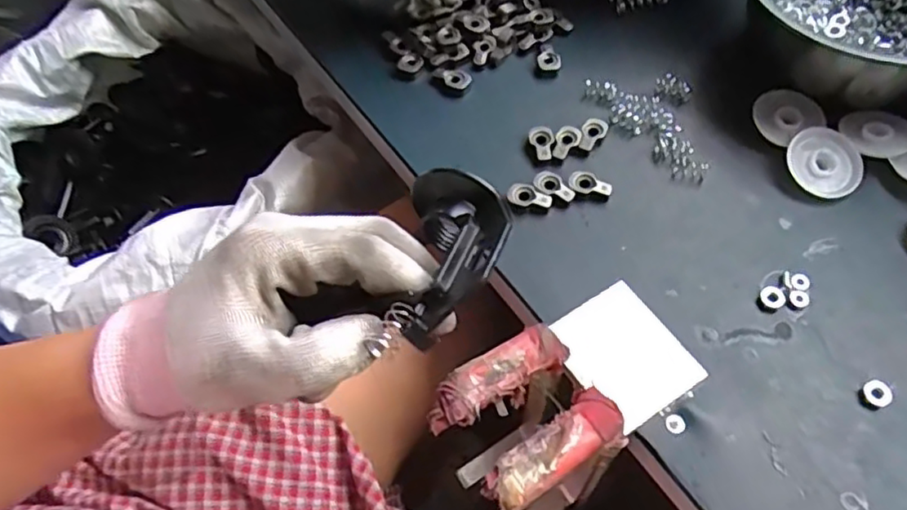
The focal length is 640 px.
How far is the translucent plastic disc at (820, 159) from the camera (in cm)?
42.4
